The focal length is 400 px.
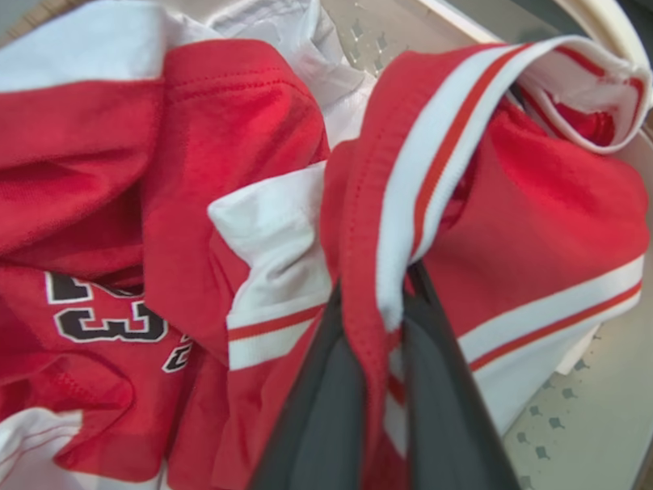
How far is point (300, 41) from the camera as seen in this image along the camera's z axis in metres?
0.16

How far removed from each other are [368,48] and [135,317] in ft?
0.49

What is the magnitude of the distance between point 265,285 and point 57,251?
0.06 meters

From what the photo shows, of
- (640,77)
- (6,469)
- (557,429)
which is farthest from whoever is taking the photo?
(557,429)

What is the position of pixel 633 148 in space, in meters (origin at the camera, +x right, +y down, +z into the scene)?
(0.109, -0.034, 0.125)

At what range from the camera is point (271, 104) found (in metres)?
0.14

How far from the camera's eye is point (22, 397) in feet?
0.44

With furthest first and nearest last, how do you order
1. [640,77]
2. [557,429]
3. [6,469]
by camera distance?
1. [557,429]
2. [6,469]
3. [640,77]

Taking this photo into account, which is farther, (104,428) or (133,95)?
(104,428)

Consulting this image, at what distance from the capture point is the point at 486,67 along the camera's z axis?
92mm

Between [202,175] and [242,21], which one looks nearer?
[202,175]

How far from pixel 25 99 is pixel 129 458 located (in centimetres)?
12.3

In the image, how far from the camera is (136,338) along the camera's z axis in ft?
0.47

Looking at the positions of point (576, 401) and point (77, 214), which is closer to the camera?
point (77, 214)

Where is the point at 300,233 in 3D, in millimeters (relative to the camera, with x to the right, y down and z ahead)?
(-8, -4, 123)

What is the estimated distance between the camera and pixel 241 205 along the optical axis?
4.65 inches

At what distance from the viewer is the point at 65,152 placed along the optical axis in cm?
10.5

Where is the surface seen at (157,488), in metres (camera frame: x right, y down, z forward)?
(-0.062, 0.091, 0.155)

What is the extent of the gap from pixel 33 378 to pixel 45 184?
0.07 meters

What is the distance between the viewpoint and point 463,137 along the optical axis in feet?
0.28

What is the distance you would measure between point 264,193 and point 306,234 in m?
0.02

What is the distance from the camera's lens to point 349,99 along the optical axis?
0.669 ft
